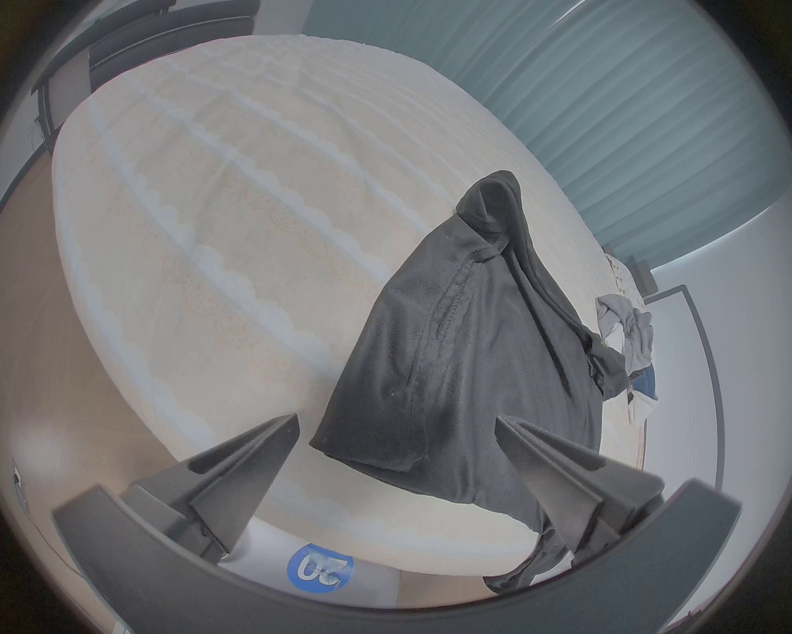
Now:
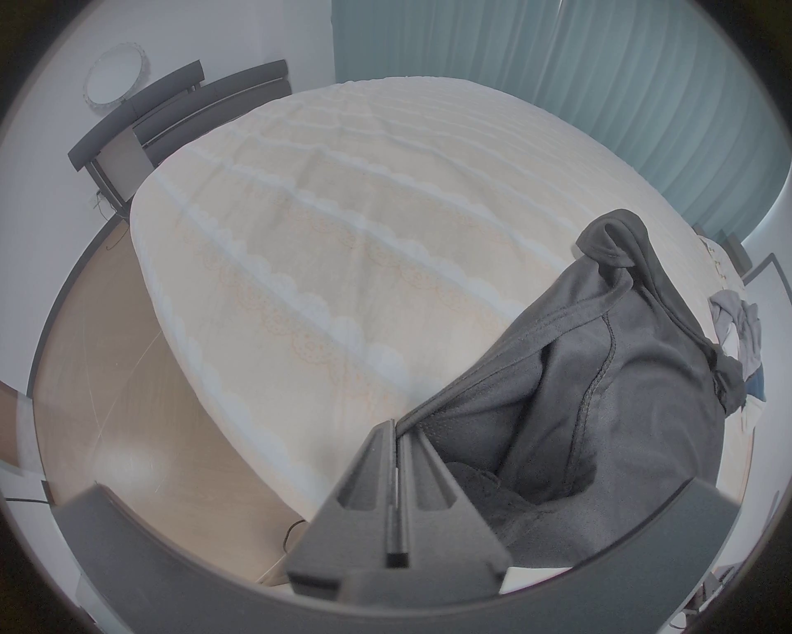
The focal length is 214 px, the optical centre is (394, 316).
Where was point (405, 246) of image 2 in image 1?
[260, 175]
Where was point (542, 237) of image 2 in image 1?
[402, 191]
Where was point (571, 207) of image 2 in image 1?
[451, 179]
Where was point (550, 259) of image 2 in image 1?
[402, 209]
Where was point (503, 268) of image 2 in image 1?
[345, 205]
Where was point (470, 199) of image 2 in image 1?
[343, 150]
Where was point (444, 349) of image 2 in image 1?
[260, 256]
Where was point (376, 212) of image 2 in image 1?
[249, 148]
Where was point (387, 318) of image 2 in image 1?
[220, 228]
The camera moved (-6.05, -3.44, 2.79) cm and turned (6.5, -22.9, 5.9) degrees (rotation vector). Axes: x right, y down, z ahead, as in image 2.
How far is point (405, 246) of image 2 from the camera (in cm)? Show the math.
Same point in image 1: (260, 175)
Lens distortion: too large to triangulate
Estimated depth ≈ 14.7 cm
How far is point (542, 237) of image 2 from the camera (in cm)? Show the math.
Same point in image 1: (402, 191)
Lens distortion: too large to triangulate
Estimated depth ≈ 16.6 cm
